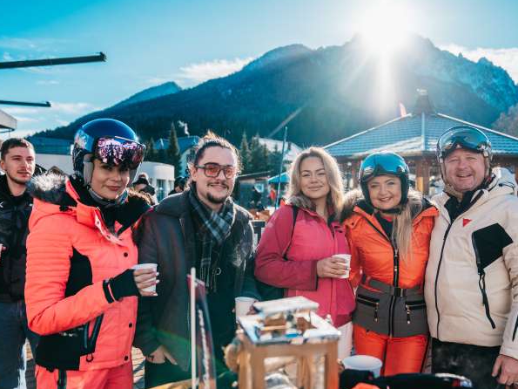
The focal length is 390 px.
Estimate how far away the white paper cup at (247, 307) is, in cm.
175.0
